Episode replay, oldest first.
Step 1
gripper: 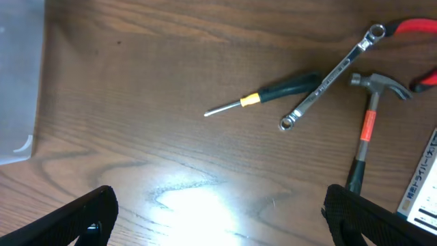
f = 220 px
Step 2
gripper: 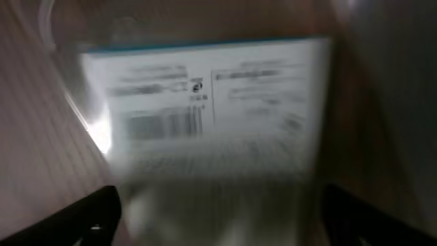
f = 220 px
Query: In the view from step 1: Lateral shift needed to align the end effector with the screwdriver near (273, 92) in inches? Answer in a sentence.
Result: I need to move sideways to line up with the screwdriver near (273, 92), and the move is 2.7 inches right.
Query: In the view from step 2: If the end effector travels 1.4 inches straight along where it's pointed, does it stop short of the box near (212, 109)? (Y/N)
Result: Y
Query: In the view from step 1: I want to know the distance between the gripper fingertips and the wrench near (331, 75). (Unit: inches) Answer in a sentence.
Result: Distance from the claw tips to the wrench near (331, 75) is estimated at 9.4 inches.
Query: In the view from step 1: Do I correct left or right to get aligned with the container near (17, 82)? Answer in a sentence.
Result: Relative to the end effector, the container near (17, 82) falls on the left.
